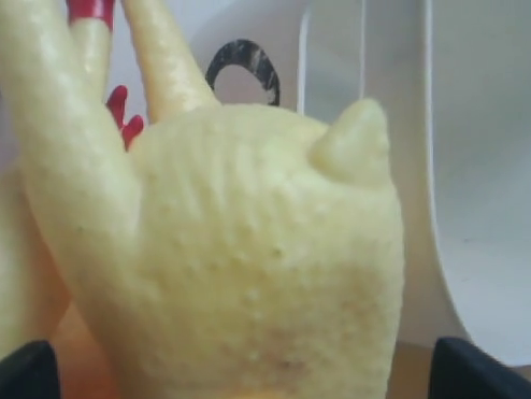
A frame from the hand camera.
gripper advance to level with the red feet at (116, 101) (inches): 5
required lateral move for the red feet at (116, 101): left
